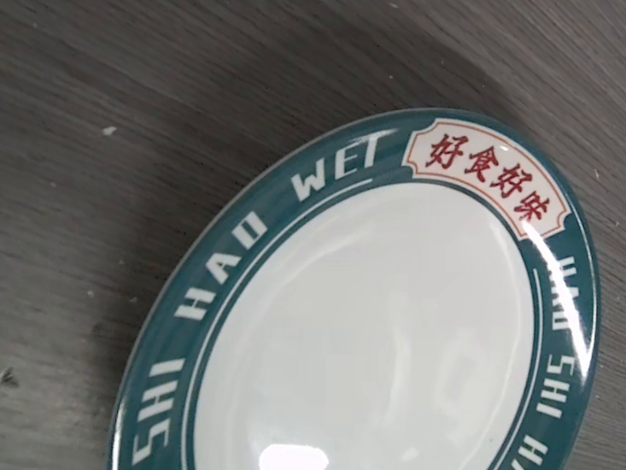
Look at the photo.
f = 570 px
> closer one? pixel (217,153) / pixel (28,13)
In this photo, of pixel (217,153) and pixel (28,13), the one closer to the camera is pixel (28,13).
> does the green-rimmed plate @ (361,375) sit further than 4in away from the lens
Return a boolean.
True
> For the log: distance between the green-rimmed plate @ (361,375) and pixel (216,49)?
Measured point to point, the green-rimmed plate @ (361,375) and pixel (216,49) are 4.1in apart.
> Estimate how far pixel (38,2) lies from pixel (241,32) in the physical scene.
A string stretched from pixel (241,32) to pixel (38,2) would measure 2.0in.
